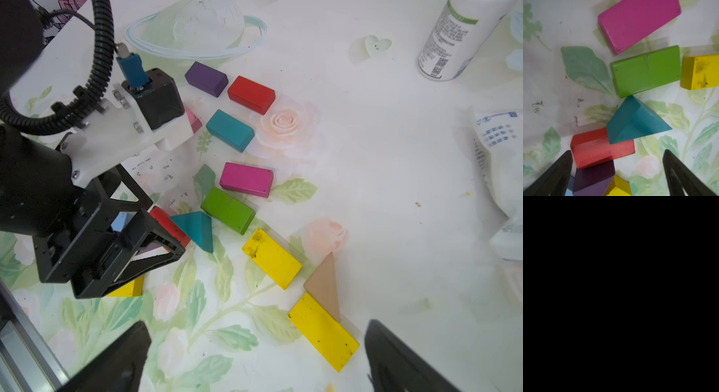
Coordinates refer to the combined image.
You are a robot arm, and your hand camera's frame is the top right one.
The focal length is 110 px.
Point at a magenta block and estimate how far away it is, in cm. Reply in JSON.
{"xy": [638, 24], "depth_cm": 8.6}
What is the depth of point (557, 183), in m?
0.07
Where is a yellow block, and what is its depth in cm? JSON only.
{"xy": [713, 71], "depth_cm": 10.6}
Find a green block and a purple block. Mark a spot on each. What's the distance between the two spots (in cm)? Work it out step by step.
Green block: pixel (646, 71), depth ≈ 9.5 cm
Purple block: pixel (593, 178), depth ≈ 10.1 cm
Gap across the image ≈ 10.3 cm
Depth gap = 10.1 - 9.5 = 0.6 cm
Distance = √(gap across the image² + depth gap²) = √(10.3² + 0.6²) = 10.3 cm
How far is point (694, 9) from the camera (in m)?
0.10
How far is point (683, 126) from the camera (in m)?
0.14
